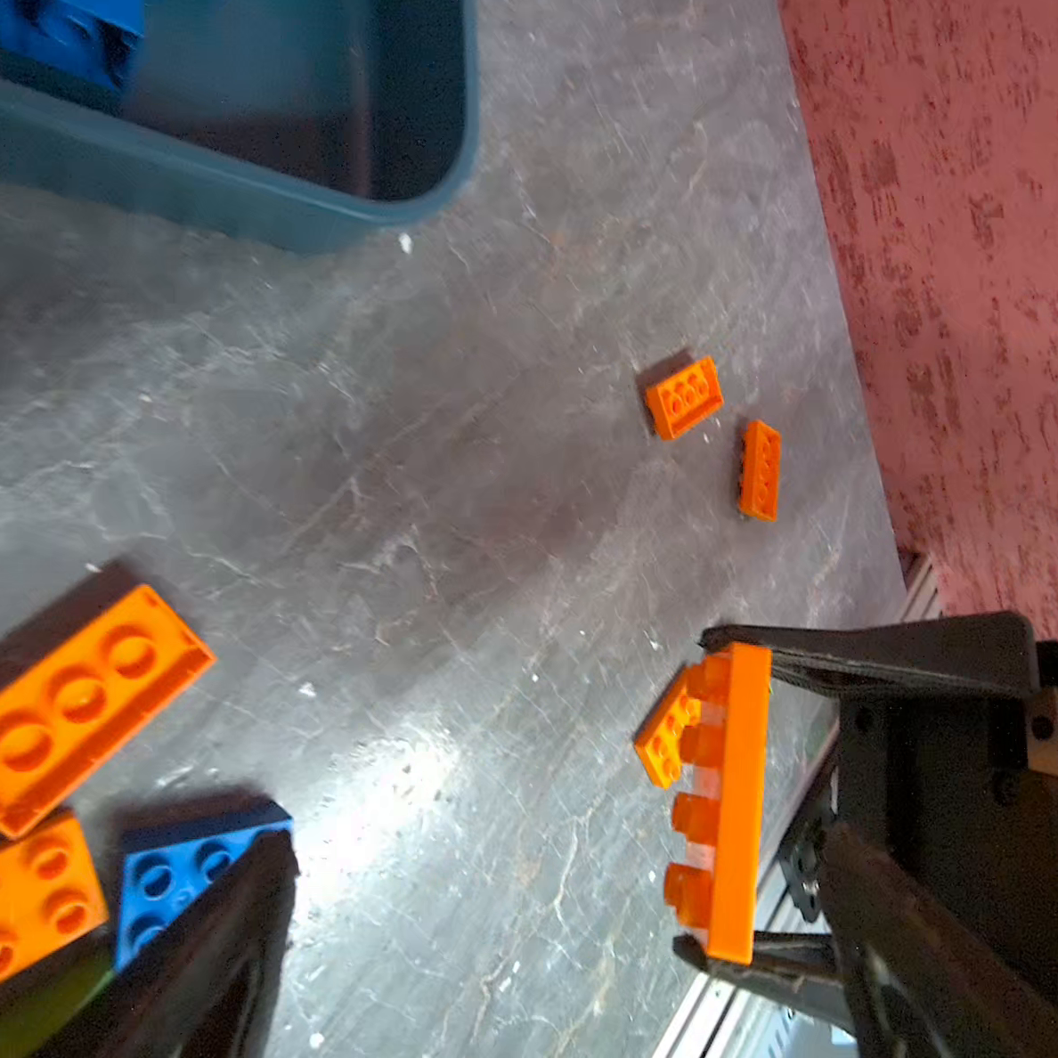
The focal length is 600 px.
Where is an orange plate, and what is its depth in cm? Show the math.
Pixel: (27, 748)
Endpoints: (31, 670), (106, 759)
Apparent size = √((106 − 31)² + (759 − 670)²) = 116 px
Real size ≈ 3.2 cm
Distance = focal length × real size ÷ apparent size = 600 × 3.2 ÷ 116 = 16.6 cm
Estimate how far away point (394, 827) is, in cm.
25.2
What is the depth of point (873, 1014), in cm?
8.2
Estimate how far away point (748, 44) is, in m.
0.479
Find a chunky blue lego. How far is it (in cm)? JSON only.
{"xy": [75, 31], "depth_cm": 17.6}
